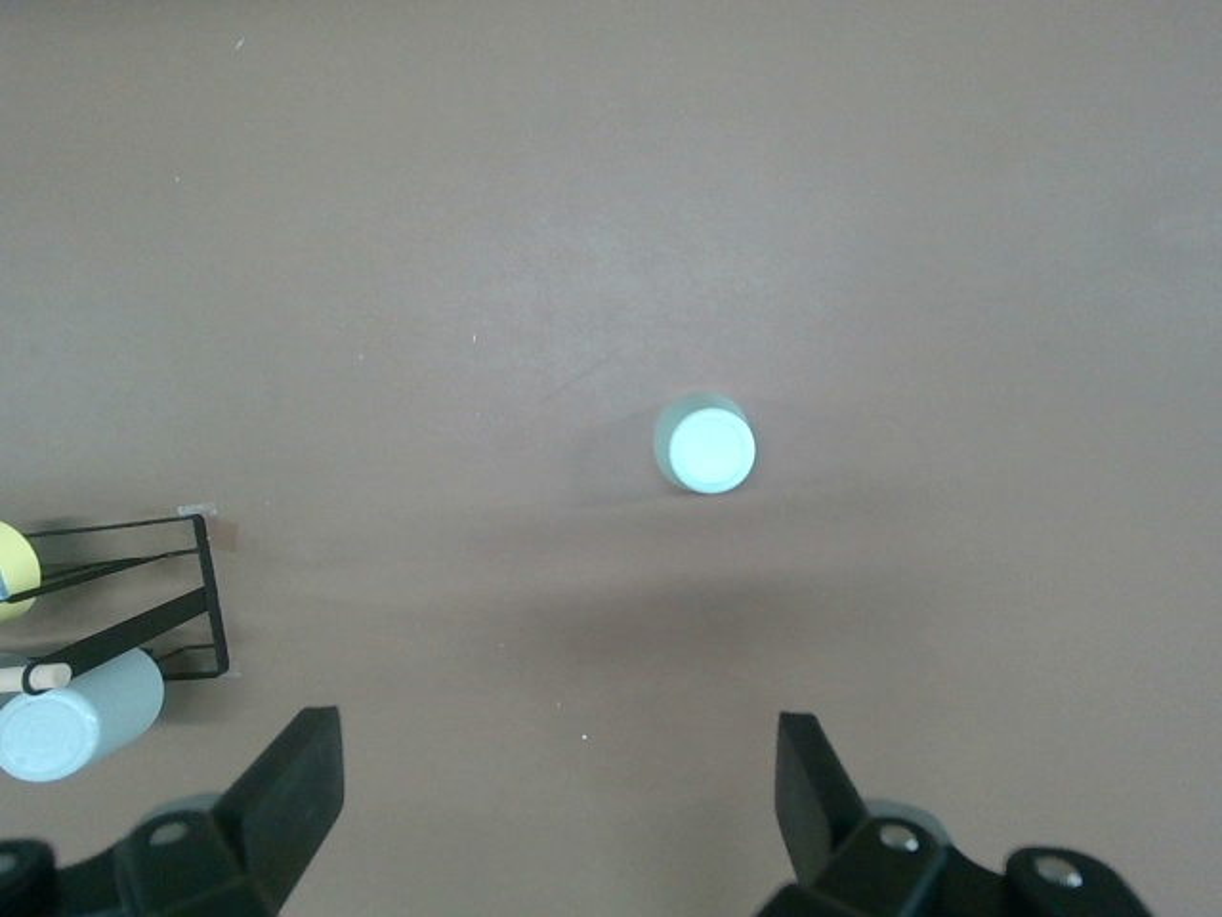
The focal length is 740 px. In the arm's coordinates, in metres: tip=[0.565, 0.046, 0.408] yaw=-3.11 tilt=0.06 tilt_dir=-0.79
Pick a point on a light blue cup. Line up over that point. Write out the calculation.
Light blue cup: at (58, 730)
Where the gripper would land: (620, 501)
Gap right in the picture ≈ -0.339 m
Gap up in the picture ≈ -0.117 m
Picture right, in the arm's axes = (cos(yaw), sin(yaw)) = (cos(-3.11), sin(-3.11)) = (-1.000, -0.032)
Picture up, in the arm's axes = (-sin(yaw), cos(yaw)) = (0.032, -1.000)
Move = gap right × picture right + gap up × picture up = -0.339 × (-1.000, -0.032) + (-0.117) × (0.032, -1.000) = (0.335, 0.128) m
Target = tip + move = (0.565, 0.046) + (0.335, 0.128) = (0.900, 0.174) m
Length of the move = √(0.335² + 0.128²) = 0.359 m
Already lined up (within 0.02 m)? 0.359 ≥ 0.02, so no
